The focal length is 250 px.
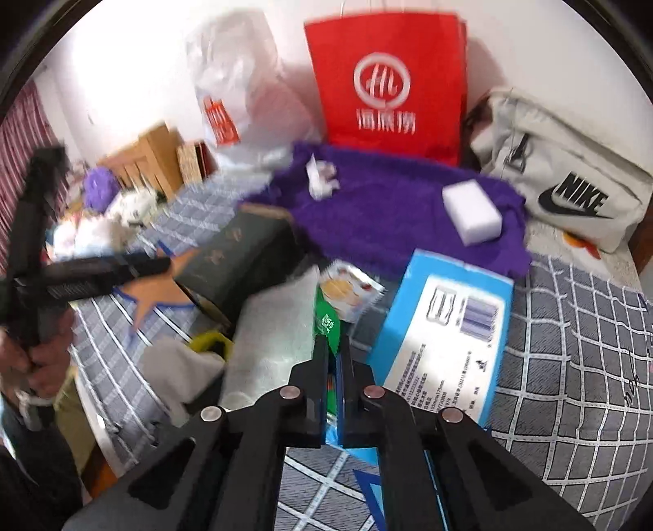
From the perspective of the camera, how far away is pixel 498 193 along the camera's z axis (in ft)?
0.884

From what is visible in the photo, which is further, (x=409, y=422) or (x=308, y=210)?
(x=308, y=210)

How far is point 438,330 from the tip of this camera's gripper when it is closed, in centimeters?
7.1

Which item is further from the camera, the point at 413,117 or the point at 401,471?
the point at 413,117

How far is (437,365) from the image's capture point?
13.6 centimetres

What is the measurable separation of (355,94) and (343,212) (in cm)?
19.4

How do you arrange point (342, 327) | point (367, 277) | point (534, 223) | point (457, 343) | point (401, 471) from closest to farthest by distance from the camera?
1. point (401, 471)
2. point (457, 343)
3. point (342, 327)
4. point (367, 277)
5. point (534, 223)

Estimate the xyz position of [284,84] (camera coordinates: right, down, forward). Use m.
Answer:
(-0.085, -0.344, 0.345)

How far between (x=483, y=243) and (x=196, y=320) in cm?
34.4

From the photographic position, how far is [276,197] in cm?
33.3

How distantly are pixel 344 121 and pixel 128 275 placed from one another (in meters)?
0.377

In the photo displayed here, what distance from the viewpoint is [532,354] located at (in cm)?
17.0

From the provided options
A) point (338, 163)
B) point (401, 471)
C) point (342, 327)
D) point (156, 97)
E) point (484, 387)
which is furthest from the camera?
point (156, 97)

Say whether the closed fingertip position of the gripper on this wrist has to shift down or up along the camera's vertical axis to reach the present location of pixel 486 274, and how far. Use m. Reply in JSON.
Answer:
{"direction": "up", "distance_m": 0.039}

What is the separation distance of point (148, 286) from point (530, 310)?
491mm

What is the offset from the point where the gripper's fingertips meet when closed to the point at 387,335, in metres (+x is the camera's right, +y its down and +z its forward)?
(0.035, 0.001, 0.027)

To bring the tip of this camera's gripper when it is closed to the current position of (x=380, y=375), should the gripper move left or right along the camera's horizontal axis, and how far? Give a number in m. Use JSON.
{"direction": "right", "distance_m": 0.028}

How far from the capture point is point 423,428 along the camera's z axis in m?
0.065

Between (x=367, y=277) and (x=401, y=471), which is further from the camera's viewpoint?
(x=367, y=277)

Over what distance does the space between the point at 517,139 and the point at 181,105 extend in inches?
36.94

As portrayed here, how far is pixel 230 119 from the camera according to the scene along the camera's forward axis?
0.339 metres

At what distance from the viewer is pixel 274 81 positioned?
0.320 metres

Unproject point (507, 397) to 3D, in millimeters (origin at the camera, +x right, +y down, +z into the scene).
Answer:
(148, 101, 156)

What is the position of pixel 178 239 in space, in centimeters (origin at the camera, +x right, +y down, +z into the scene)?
(-25.7, -6.4, 36.0)

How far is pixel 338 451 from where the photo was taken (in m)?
0.157

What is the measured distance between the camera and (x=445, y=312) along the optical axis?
15.7cm

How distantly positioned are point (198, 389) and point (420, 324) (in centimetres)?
17.4
